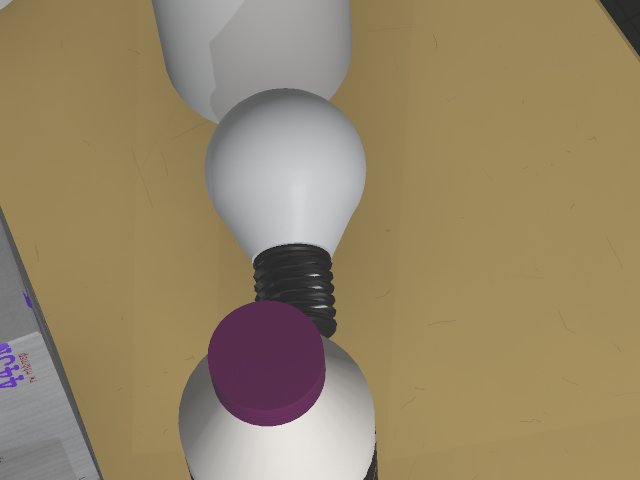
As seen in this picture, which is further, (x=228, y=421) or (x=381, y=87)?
(x=381, y=87)

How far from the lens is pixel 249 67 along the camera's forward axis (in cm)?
77.7

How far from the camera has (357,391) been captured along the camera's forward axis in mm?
654

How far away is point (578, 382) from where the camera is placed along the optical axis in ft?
2.561

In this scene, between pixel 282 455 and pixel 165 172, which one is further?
pixel 165 172

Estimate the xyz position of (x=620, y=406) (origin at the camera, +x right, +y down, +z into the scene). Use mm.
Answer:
(97, 54, 777)

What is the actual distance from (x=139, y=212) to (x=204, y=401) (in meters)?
0.178

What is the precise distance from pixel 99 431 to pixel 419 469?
0.105 metres

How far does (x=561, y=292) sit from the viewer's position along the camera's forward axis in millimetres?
793

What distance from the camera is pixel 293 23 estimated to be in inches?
29.86

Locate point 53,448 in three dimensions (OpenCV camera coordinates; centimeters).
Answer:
(-7.3, 5.7, 65.6)

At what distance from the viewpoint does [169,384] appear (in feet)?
2.578

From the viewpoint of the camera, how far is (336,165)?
76.5 centimetres

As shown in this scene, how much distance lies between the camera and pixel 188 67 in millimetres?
793

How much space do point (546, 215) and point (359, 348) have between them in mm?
78

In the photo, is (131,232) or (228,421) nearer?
(228,421)

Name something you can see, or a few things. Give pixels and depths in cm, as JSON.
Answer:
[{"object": "bottle", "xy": [276, 403], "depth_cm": 61.1}]
